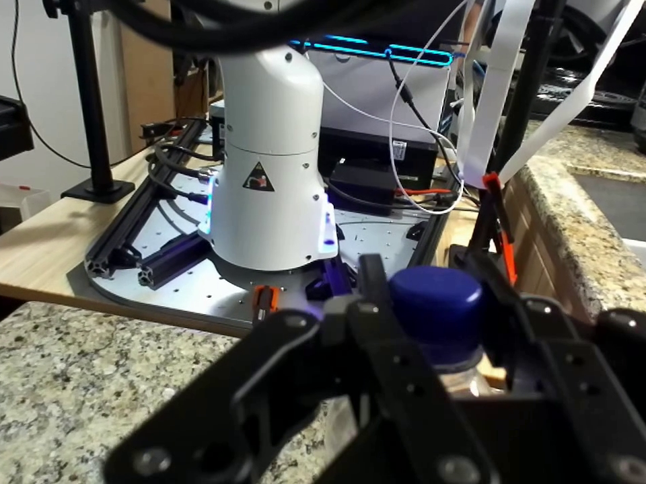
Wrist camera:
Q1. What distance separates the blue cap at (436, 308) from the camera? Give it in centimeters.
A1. approximately 13.7 centimeters

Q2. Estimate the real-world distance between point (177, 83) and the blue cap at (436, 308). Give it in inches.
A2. approximately 102.3 inches

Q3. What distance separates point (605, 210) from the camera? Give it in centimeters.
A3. approximately 107.7 centimeters

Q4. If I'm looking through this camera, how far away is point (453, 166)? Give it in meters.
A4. approximately 1.010 meters

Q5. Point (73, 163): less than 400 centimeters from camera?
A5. yes

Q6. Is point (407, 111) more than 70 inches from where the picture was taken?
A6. no

